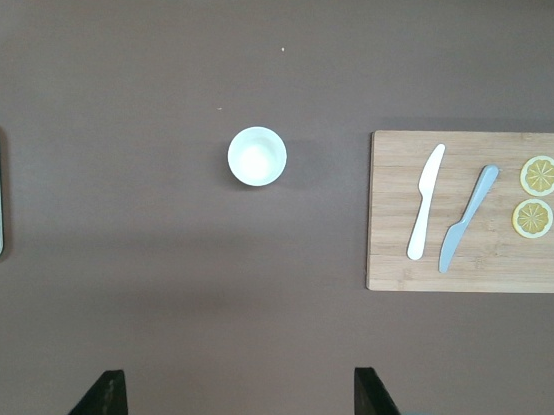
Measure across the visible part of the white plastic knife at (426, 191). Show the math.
Physical size ≈ 16.8 cm
Opposite edges: (412, 259), (436, 146)
Apparent size = sqrt((436 - 412)^2 + (259 - 146)^2) = 116 px
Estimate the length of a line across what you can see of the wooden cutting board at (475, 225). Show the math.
Physical size ≈ 23.6 cm
Opposite edges: (474, 291), (477, 132)
Apparent size = sqrt((477 - 474)^2 + (291 - 132)^2) = 159 px
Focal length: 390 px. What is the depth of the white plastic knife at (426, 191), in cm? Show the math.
Distance from the camera = focal length * physical size / apparent size = 390 * 16.8 / 116 = 56.5 cm
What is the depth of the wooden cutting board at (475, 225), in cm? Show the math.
Distance from the camera = focal length * physical size / apparent size = 390 * 23.6 / 159 = 57.9 cm
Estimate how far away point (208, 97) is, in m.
0.58
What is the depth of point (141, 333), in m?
0.61
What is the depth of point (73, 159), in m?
0.59
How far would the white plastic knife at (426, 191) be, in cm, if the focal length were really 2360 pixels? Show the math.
Distance from the camera = focal length * physical size / apparent size = 2360 * 16.8 / 116 = 341.8 cm
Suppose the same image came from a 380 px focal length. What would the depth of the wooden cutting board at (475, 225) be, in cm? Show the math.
Distance from the camera = focal length * physical size / apparent size = 380 * 23.6 / 159 = 56.4 cm
